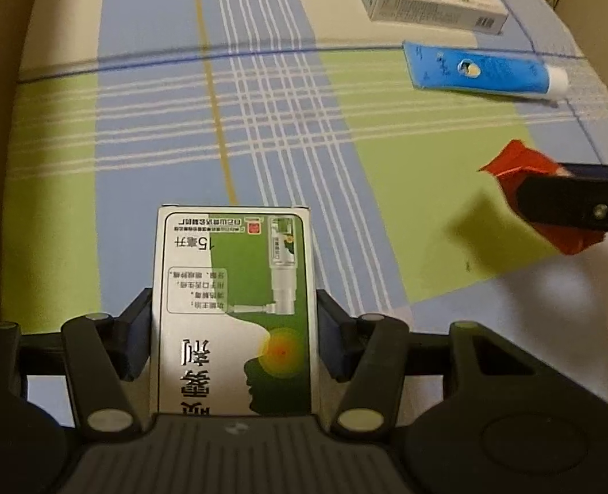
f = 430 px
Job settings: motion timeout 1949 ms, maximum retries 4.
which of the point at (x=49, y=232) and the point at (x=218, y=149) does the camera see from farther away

The point at (x=218, y=149).

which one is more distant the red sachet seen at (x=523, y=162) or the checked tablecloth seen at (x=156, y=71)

The checked tablecloth.

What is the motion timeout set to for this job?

1949 ms

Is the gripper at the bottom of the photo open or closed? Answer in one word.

Open

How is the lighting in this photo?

The lighting is dim and uneven, with soft shadows on the right side of the cloth.

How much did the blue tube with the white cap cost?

The photo doesn't show a price, so I can't tell what it cost.

